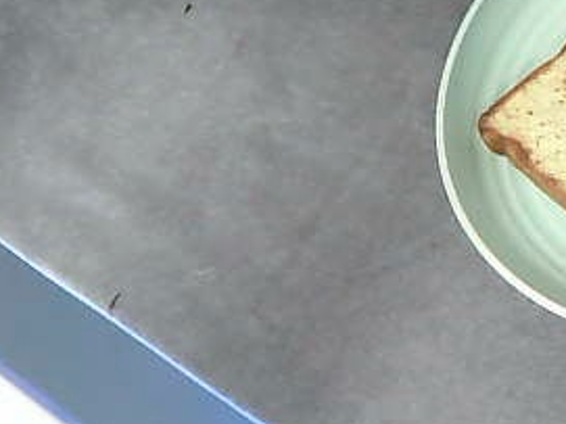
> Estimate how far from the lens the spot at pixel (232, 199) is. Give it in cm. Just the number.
44.1
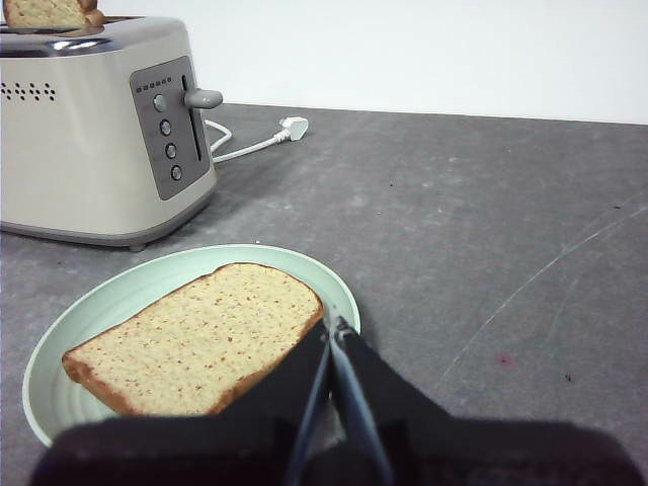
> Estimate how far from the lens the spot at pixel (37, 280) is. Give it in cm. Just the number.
38.3
